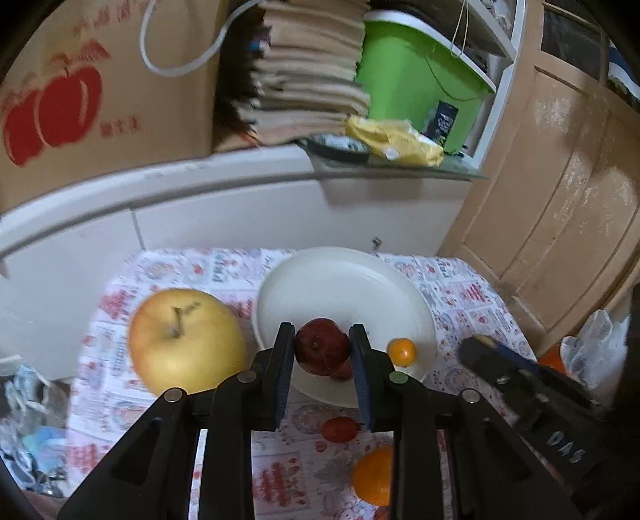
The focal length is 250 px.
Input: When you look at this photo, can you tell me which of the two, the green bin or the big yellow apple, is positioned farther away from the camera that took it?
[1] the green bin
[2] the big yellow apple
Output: 1
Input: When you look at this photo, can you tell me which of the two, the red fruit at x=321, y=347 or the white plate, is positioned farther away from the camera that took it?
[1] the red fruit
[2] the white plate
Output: 2
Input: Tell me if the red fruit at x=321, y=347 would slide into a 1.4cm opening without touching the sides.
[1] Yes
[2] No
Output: 2
